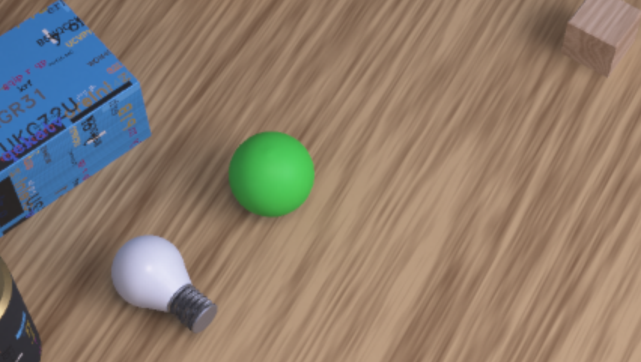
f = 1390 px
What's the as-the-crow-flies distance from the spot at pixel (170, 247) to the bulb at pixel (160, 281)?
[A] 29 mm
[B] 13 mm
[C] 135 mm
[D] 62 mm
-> A
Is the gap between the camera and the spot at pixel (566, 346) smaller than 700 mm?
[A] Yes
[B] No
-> B
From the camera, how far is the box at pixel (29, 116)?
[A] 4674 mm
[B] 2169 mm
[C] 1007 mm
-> C
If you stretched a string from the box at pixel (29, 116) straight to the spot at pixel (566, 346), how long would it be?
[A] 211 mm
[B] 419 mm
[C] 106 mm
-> B
